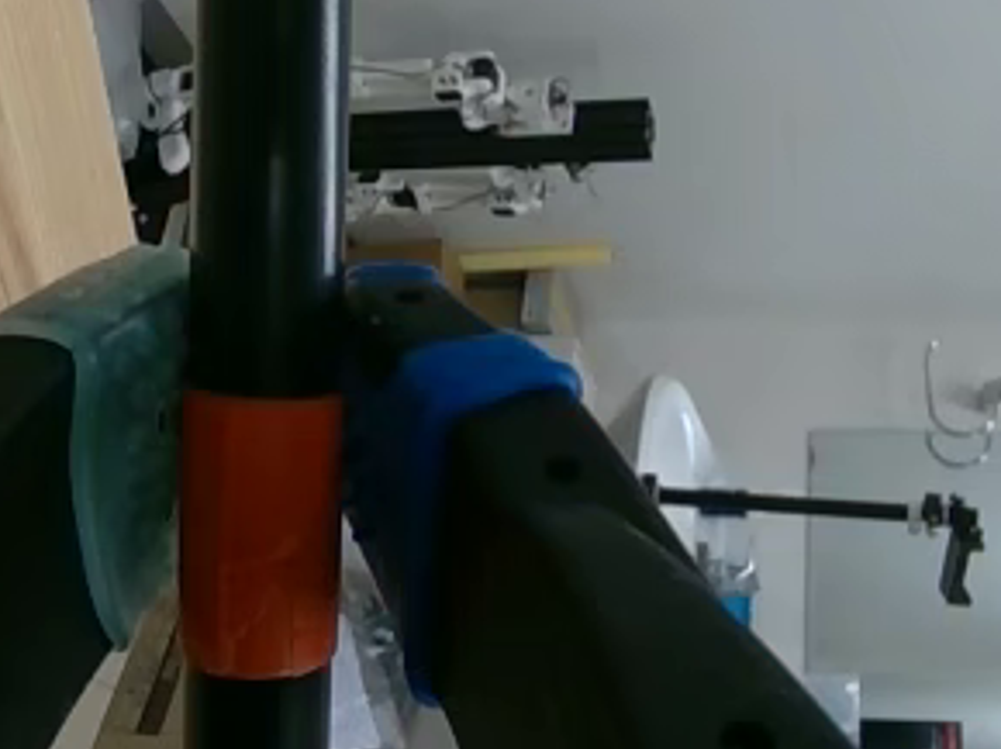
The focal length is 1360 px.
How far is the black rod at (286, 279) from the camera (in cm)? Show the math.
True size ≈ 1.2 cm
Endpoints: (192, 277), (340, 281)
Apparent size = √((340 - 192)² + (281 - 277)²) = 148 px
Distance = focal length · true size / apparent size = 1360 · 1.2 / 148 = 11.0 cm
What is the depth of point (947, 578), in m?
1.854
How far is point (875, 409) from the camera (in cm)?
225.4
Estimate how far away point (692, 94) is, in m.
1.833
